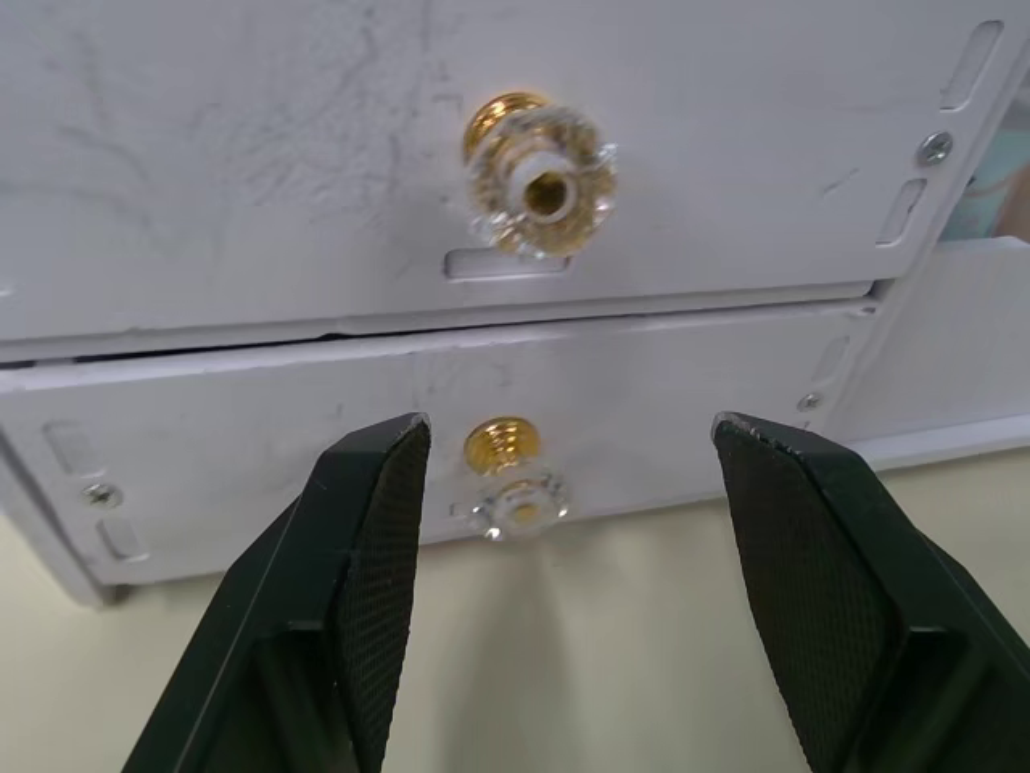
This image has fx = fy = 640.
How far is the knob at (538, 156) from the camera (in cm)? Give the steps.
Actual span ≈ 2.1 cm
Opposite edges: (535, 96), (545, 257)
Span in the image = √((545 − 535)² + (257 − 96)²) = 161 px
Distance from the camera = focal length × actual span / span in the image = 640 × 2.1 / 161 = 8.3 cm
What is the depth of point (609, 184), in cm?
8.3
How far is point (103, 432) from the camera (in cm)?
9.8
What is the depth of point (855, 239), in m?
0.108
